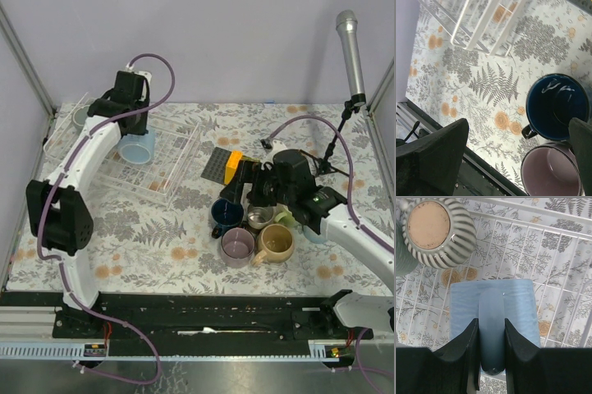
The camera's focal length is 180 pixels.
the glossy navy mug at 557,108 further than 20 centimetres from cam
Yes
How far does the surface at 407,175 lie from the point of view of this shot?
About 7.6 centimetres
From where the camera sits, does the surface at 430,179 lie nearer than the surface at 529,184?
Yes
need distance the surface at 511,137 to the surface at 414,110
About 45.7 centimetres
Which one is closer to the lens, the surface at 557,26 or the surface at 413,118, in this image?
The surface at 557,26
